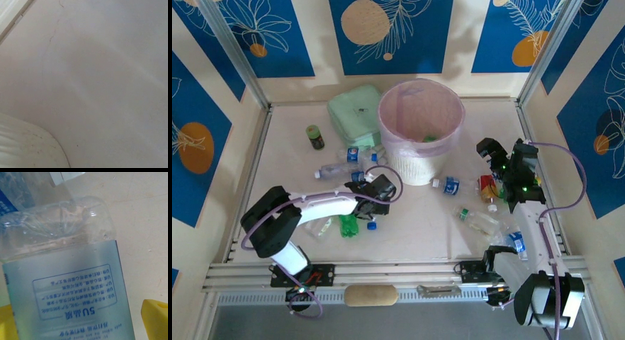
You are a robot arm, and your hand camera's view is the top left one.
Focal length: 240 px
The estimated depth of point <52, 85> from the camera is 15 inches.
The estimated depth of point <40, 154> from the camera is 11 inches.
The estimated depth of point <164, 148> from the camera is 10 inches.
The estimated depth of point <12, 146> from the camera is 10 inches.
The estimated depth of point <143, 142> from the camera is 11 inches.
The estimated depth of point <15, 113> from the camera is 16 inches.
